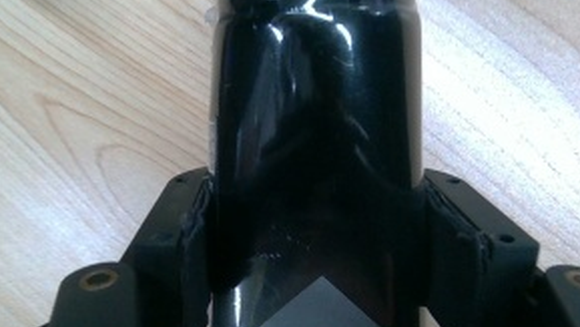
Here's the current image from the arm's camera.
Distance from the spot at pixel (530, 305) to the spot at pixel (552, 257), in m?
0.087 m
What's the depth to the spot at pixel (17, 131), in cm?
16.2 cm
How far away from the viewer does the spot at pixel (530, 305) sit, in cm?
6.9 cm
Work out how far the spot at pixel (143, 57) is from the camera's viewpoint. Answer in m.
0.155 m
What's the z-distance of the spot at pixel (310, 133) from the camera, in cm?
7.8 cm
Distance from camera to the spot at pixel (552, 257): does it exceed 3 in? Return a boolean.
true
